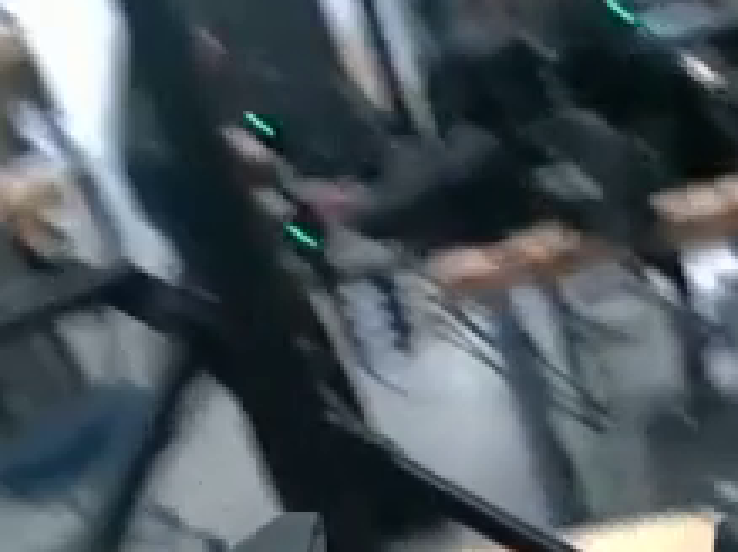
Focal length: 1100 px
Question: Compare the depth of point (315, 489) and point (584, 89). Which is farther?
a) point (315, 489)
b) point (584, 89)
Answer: a) point (315, 489)

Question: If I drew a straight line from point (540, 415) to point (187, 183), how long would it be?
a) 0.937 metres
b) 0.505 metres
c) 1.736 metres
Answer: c) 1.736 metres

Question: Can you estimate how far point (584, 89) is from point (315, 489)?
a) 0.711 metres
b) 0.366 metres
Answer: b) 0.366 metres

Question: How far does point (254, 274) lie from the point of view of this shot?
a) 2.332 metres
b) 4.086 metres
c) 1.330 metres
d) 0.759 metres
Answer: d) 0.759 metres

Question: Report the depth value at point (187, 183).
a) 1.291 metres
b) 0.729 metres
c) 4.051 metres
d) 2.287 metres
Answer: b) 0.729 metres

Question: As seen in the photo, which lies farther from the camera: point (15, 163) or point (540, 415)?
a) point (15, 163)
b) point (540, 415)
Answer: a) point (15, 163)

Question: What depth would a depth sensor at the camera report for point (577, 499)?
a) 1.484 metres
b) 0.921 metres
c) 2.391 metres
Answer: c) 2.391 metres

